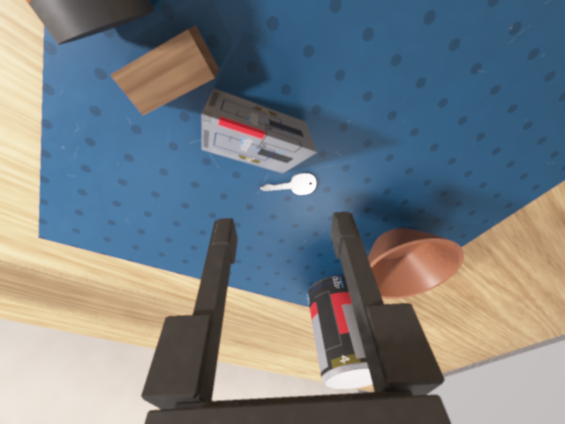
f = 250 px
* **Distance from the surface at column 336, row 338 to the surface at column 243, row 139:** 9 inches
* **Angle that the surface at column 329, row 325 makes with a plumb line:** 0°
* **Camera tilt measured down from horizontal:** 49°
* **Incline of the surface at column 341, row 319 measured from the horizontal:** 90°
